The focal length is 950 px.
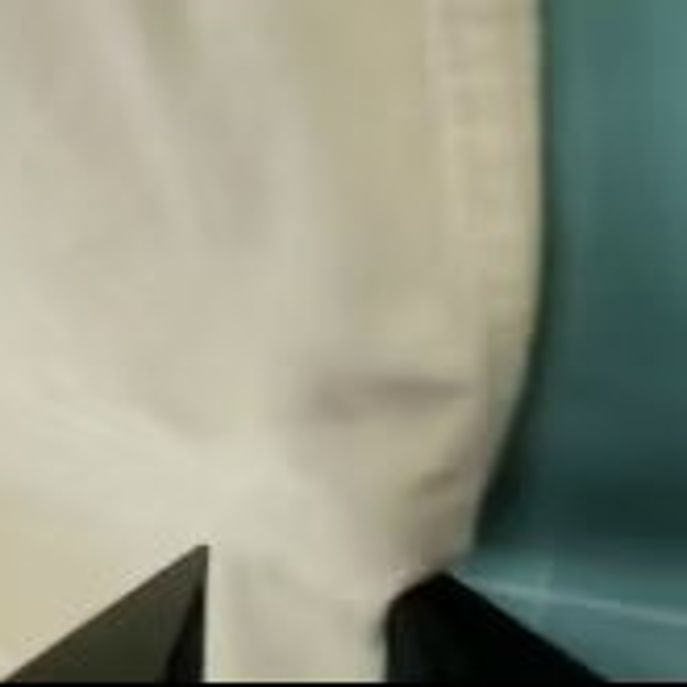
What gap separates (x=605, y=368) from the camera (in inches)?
5.28

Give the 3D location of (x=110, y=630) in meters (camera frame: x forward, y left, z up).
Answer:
(0.145, 0.036, -0.045)

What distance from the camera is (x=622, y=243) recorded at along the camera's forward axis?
12.4 cm

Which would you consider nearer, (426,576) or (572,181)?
(572,181)

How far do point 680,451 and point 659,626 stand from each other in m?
0.03

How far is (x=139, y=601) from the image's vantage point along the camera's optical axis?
0.16m

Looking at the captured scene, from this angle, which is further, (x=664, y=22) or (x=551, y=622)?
(x=551, y=622)

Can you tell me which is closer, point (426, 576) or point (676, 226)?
point (676, 226)

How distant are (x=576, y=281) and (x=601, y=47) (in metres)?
0.03

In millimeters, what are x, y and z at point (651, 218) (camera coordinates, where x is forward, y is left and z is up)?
(120, -38, 15)

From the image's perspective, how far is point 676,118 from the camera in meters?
0.11

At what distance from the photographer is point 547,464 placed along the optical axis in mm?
147

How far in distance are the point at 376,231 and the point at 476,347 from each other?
2.2 cm

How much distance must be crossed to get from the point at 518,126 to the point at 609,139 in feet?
0.04

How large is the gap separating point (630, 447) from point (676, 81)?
52mm

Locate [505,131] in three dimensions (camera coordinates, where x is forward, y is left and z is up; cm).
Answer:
(12.4, -2.1, 2.7)

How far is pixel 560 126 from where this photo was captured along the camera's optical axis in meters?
0.12

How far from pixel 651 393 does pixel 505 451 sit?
0.087ft

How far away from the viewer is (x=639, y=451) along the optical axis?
13.7 centimetres

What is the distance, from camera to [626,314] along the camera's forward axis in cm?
12.8

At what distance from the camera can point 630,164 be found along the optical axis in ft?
0.39
